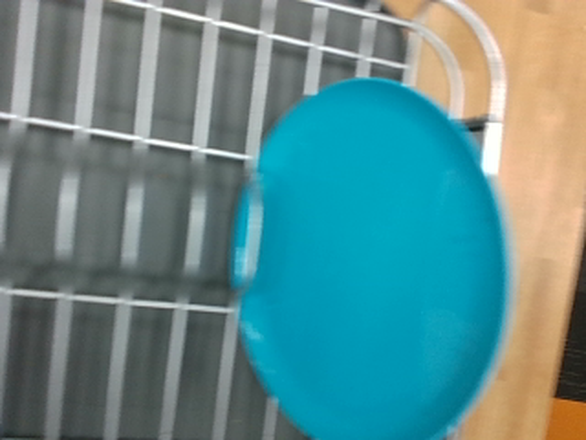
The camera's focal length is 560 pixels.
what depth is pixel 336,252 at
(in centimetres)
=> I'd estimate 29.0 centimetres.
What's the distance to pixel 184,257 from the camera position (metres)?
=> Around 0.338 metres.
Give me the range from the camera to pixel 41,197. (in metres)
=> Its depth is about 0.315 metres.
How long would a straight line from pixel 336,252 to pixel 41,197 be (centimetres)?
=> roughly 16.8 centimetres
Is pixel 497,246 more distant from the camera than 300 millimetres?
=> No
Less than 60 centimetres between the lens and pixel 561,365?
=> No
